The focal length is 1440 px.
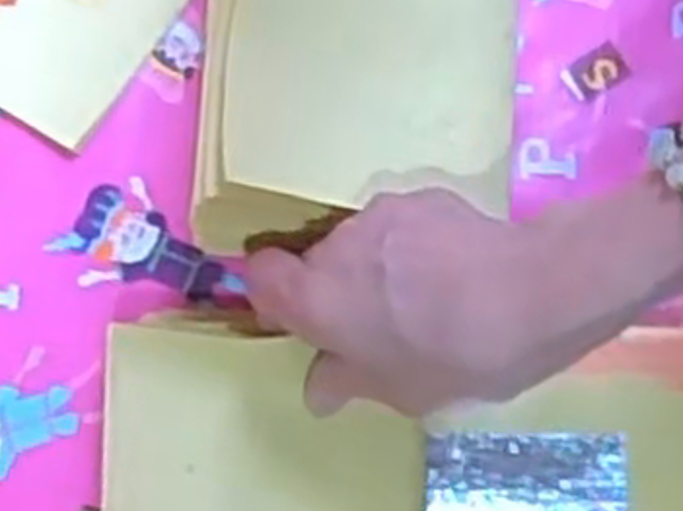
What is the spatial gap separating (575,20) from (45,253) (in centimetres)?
24.0

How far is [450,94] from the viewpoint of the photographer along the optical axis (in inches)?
21.19

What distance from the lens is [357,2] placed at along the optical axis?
52.9cm

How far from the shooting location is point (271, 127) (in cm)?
50.8

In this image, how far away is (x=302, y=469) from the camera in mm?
533

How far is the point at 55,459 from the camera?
55.3cm

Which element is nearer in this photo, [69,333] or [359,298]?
[359,298]

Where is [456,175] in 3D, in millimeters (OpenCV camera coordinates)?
(43, -30, 534)

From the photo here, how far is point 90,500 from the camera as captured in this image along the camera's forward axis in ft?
1.807

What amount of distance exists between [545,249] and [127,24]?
8.96 inches

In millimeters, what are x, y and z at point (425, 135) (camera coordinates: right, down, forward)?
(31, -45, 533)

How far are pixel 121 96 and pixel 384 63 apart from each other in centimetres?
11.5

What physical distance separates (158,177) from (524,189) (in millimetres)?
149

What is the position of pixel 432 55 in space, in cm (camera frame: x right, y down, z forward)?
(3.5, -7.5, 53.9)

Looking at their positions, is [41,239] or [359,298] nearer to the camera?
[359,298]

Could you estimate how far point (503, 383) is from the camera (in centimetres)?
45.4

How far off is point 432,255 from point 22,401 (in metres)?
0.185

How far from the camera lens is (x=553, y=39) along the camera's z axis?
60.7 centimetres

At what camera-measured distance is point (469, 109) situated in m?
0.540
